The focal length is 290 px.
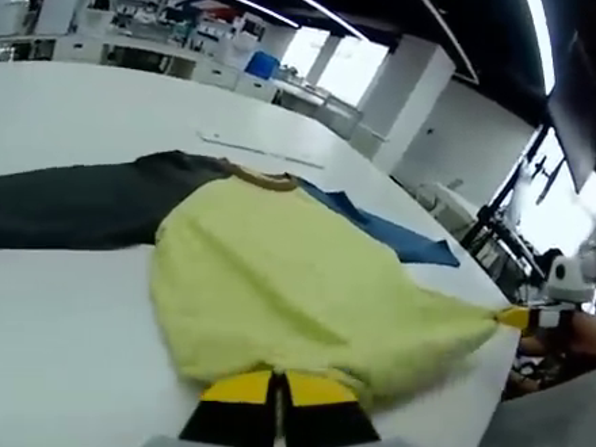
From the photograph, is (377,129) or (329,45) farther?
(329,45)

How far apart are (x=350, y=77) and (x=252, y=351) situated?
21.195 ft

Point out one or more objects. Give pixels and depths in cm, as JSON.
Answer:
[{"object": "garment", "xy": [291, 287], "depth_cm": 24.8}]

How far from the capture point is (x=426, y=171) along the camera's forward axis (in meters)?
4.98

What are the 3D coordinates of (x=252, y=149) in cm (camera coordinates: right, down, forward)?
(-8.4, -14.2, 52.8)

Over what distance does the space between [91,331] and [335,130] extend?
2.92m

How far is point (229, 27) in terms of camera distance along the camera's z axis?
17.902 feet

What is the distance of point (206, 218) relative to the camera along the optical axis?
0.27m

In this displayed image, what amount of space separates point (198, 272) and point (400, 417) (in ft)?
0.69

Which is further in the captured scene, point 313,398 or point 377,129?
point 377,129

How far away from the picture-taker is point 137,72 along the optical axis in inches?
28.86

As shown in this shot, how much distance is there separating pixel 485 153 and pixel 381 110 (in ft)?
6.69

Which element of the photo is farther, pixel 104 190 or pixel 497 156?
pixel 497 156

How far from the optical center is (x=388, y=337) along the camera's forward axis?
0.24 meters

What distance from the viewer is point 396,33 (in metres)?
4.29

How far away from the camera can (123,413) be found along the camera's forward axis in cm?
10.6

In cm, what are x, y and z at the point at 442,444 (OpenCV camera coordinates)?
(13.9, 19.6, 17.7)

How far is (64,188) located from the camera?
8.18 inches
